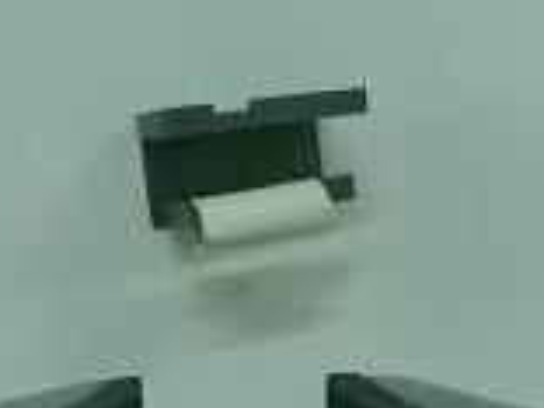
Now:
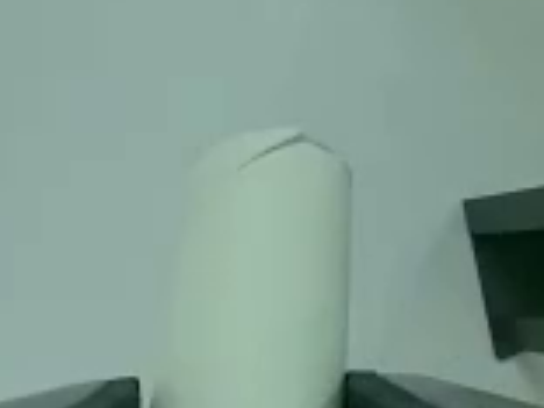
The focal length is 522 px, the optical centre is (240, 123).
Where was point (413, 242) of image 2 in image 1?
[93, 132]
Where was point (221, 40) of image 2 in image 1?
out of view
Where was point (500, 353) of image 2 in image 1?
[154, 217]
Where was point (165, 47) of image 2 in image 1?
out of view
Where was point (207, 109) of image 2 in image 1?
out of view
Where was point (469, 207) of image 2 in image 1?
[137, 112]
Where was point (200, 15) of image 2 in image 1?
out of view
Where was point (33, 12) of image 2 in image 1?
out of view
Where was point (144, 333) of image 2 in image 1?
out of view
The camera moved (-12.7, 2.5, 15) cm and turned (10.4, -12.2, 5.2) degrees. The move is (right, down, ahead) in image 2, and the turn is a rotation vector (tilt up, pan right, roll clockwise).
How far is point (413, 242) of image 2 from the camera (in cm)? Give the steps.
Match in image 1: (93, 132)
Lens distortion: too large to triangulate
Estimated depth ≈ 29.7 cm
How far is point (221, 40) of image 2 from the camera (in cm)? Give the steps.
Match in image 1: out of view, so can't triangulate
Estimated depth ≈ 30.5 cm
